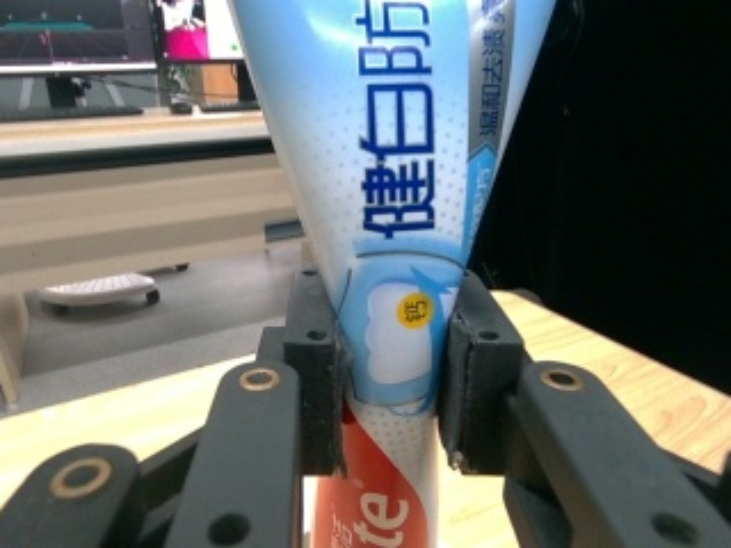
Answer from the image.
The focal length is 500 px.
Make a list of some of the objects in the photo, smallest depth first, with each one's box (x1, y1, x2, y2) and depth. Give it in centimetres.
1. computer monitor: [151, 0, 256, 100], 158.2 cm
2. white office chair base: [39, 274, 160, 313], 184.8 cm

